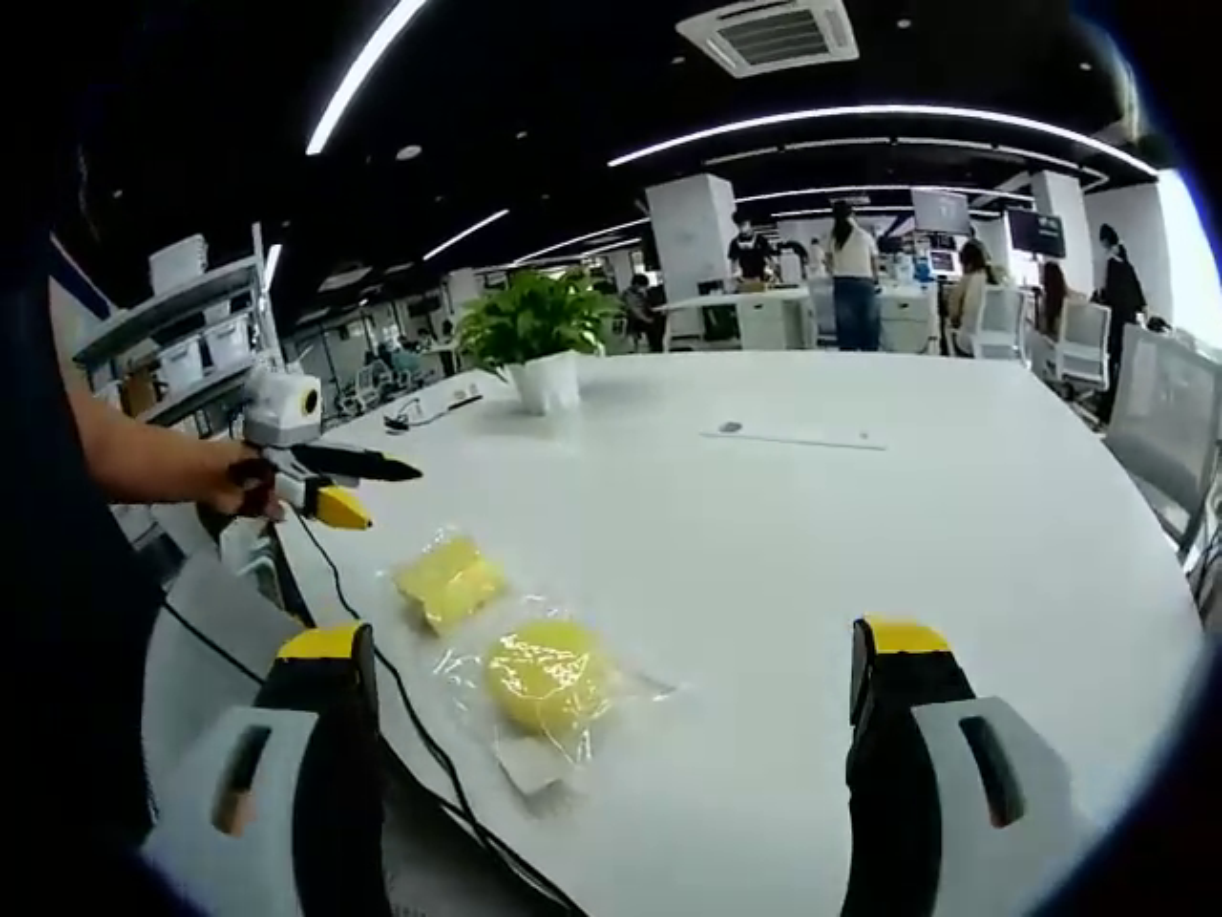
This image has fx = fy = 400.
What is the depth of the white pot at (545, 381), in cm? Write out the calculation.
Physical span: about 12.9 cm
Opposite edges: (520, 391), (576, 378)
Span in pixels = sqrt((576 - 520)^2 + (391 - 378)^2) = 57 px
Depth = focal length * physical span / span in pixels = 400 * 12.9 / 57 = 90.5 cm
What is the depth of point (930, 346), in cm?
226.2
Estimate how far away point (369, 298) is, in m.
5.314
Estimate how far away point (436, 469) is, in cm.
72.6
